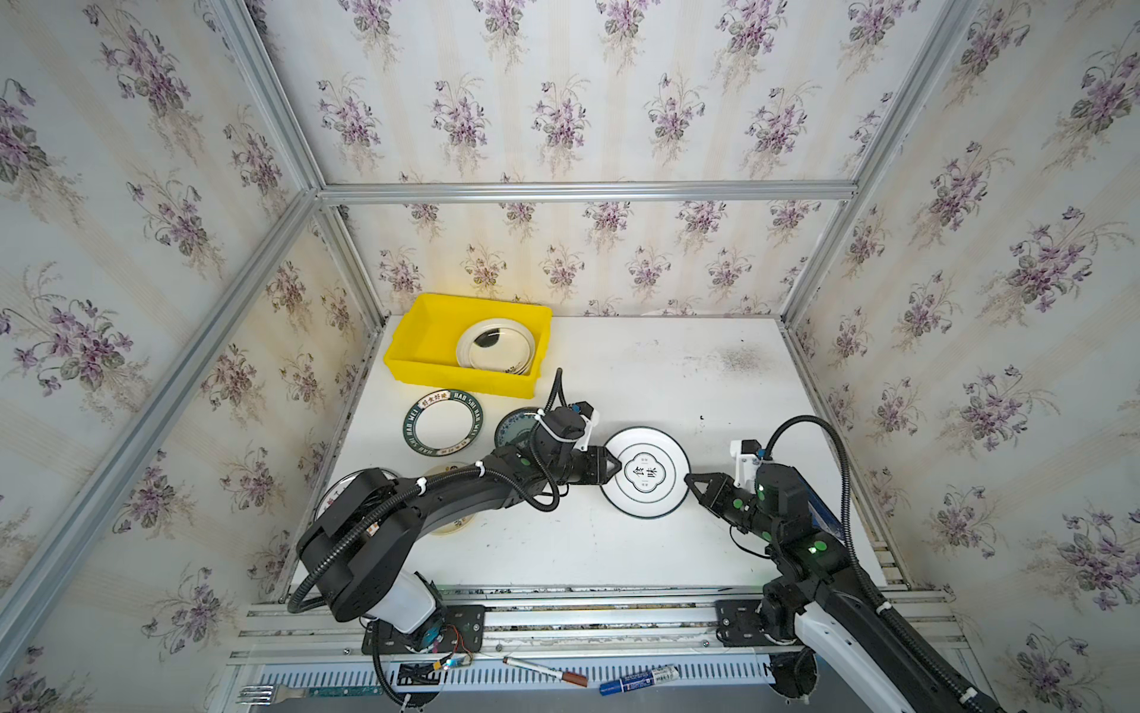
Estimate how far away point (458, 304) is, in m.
1.167
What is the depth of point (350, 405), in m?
1.098
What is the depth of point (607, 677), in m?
0.703
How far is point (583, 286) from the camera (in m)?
1.217
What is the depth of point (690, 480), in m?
0.807
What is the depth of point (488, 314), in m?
1.213
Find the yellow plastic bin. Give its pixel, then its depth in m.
(482, 346), 1.114 m
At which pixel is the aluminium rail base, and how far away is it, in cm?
(591, 635), 74.1 cm
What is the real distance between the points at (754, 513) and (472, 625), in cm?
50.7
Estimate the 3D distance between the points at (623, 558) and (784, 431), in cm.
37.5
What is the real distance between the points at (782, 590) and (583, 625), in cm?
33.4
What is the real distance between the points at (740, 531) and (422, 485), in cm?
51.3
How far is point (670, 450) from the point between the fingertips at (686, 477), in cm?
6.0
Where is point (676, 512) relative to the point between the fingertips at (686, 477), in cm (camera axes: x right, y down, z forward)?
-2.8, 5.3, -3.8
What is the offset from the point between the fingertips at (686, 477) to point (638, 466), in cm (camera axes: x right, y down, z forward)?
-8.7, -1.5, 2.5
